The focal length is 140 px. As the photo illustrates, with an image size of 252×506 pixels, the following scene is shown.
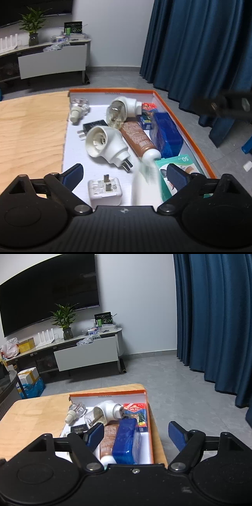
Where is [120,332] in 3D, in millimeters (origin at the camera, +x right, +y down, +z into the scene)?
(-59, -480, 1419)

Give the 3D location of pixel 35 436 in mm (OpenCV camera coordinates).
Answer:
(-259, 153, 325)

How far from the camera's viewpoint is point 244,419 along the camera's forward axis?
2.274 feet

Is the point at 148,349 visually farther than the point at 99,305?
Yes

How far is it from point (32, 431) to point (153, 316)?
64.99 inches

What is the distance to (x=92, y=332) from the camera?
136.1 centimetres

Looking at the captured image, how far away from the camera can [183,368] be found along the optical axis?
1483 mm

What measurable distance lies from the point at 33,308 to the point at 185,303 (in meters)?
1.716

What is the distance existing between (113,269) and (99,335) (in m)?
0.855

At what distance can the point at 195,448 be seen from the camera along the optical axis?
0.066 m

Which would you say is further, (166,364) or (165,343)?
(165,343)

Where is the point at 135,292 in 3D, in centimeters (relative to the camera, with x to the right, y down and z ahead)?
(8.9, -101.4, 143.3)

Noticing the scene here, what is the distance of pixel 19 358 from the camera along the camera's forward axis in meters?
1.316

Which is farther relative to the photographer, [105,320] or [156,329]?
[156,329]

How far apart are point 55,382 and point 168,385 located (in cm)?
122.9

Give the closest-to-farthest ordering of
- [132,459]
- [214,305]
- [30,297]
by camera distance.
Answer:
[132,459] → [214,305] → [30,297]

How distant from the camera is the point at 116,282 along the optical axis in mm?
1373

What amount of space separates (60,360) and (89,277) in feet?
3.176

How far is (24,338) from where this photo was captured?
1502mm

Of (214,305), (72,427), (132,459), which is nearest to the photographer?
(132,459)

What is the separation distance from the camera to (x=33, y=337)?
4.978ft

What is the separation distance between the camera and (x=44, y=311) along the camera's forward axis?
1.366m

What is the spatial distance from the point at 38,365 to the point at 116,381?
3.002 ft
